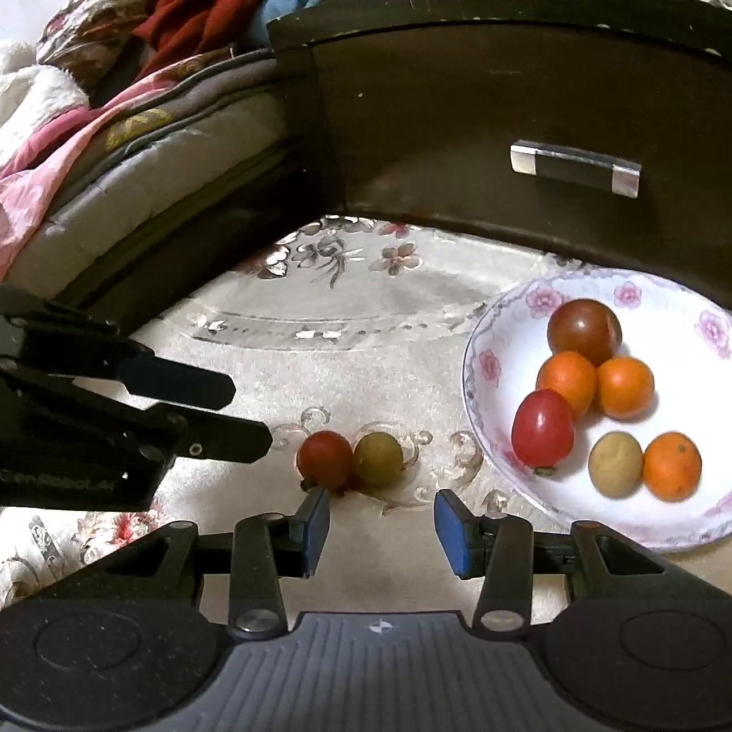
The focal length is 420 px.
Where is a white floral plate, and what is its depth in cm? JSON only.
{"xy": [730, 495], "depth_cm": 13.7}
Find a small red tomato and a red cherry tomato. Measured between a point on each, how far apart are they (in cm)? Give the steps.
Small red tomato: at (324, 459), depth ≈ 19.7 cm
Red cherry tomato: at (541, 428), depth ≈ 16.6 cm
Offset in the image plane ≈ 9.6 cm
Depth offset = 19.7 − 16.6 = 3.1 cm
Distance = √(offset in the image plane² + depth offset²) = √(9.6² + 3.1²) = 10.1 cm
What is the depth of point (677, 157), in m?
0.180
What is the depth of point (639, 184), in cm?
21.0
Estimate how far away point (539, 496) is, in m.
0.155
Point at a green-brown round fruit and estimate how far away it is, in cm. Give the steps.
Pixel: (379, 459)
Edges: (378, 432), (378, 486)
Size in the image = 486 − 432 = 54 px
Real size ≈ 2.6 cm
Distance from the camera = focal length × real size ÷ size in the image = 420 × 2.6 ÷ 54 = 20.2 cm
